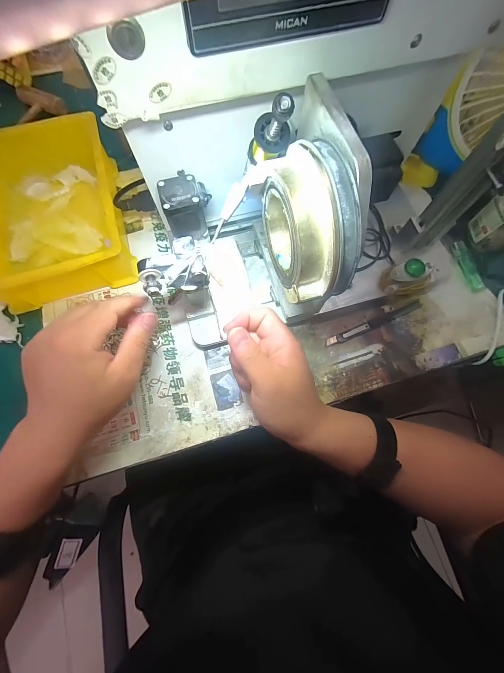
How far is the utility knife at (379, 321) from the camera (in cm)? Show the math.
Opposite edges: (326, 345), (420, 302)
Physical size across the line of sight ~ 13.6 cm
Size in the image = sqrt((420 - 326)**2 + (345 - 302)**2) = 103 px
Focal length ~ 270 px
Distance = focal length * physical size / size in the image = 270 * 13.6 / 103 = 35.7 cm
